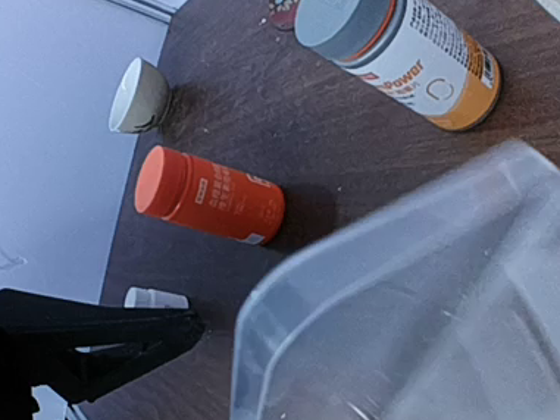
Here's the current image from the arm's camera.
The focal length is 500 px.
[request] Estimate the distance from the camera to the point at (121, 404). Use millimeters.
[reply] Close to 564 mm.
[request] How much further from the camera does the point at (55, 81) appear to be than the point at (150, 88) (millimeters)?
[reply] Looks like 118 mm.
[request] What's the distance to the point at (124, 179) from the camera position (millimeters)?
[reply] It's roughly 841 mm from the lens.
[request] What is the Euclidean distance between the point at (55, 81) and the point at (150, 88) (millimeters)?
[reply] It's about 244 mm.
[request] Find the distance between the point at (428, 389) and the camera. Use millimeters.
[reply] Estimated at 241 mm.
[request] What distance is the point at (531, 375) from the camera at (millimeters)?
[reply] I'd say 198 mm.
